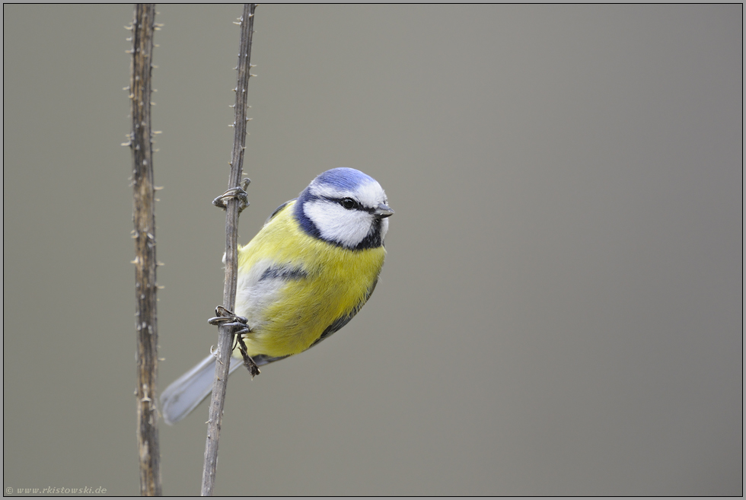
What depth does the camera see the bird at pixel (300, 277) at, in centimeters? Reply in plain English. The z-distance from the camera to the bird at pixel (300, 277) is 24.6 centimeters.
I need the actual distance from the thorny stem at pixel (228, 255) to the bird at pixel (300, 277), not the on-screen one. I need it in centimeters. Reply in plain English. Going straight from the thorny stem at pixel (228, 255) to the bird at pixel (300, 277) covers 4.2 centimeters.
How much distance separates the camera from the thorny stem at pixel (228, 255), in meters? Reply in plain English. The thorny stem at pixel (228, 255) appears at a camera distance of 0.209 meters.
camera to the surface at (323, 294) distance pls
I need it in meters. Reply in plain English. From the lens, the surface at (323, 294) is about 0.247 meters away.
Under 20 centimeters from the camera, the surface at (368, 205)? No
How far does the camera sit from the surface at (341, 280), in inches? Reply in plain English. The surface at (341, 280) has a depth from the camera of 9.8 inches.
